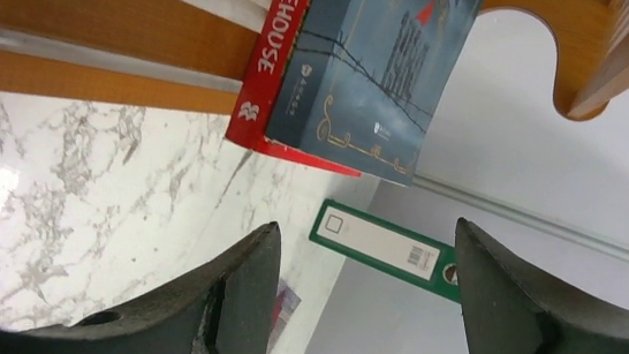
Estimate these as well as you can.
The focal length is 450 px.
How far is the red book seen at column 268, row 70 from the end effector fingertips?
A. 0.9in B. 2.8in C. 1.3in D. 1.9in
B. 2.8in
